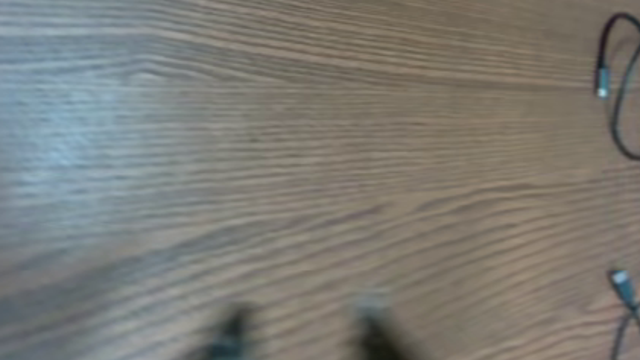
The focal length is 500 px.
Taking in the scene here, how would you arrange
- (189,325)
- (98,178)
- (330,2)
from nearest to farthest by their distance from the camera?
(98,178)
(189,325)
(330,2)

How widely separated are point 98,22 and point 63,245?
0.355 feet

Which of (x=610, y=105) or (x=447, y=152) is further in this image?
(x=610, y=105)

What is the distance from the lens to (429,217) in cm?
35.8

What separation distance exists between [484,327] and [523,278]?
0.06 metres

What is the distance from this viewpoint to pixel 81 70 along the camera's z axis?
0.23 metres

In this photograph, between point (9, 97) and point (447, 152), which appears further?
point (447, 152)

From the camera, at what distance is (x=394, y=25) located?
343mm

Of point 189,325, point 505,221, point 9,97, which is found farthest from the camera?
point 505,221

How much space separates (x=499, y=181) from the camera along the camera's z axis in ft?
1.32

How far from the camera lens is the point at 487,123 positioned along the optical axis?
39.7 centimetres

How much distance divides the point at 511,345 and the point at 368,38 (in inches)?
10.64

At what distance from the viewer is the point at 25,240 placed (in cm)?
21.8

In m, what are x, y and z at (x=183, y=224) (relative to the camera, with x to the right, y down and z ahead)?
(-0.071, 0.023, 0.258)

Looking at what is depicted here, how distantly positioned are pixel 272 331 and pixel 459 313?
158 mm

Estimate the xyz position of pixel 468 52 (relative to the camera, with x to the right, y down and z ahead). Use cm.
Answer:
(11.8, -10.1, 38.7)

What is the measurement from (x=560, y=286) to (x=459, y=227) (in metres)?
0.14

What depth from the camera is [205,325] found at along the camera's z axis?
0.26m

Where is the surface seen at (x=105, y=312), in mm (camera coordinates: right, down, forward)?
(-102, 63, 236)

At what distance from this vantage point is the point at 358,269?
321 millimetres

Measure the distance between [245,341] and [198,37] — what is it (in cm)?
16.9

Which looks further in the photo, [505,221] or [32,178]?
[505,221]

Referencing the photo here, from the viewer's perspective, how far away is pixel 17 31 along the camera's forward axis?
0.22 m
